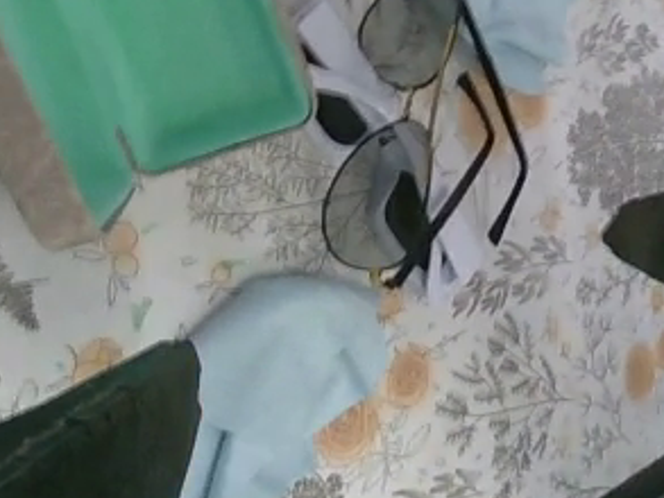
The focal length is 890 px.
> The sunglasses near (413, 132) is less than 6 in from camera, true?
No.
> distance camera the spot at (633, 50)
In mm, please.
559 mm.
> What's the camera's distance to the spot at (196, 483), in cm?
33.3 cm.
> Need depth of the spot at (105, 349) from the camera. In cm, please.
31.3 cm.
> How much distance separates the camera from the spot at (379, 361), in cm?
39.9 cm.
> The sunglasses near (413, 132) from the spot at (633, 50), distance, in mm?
262 mm.
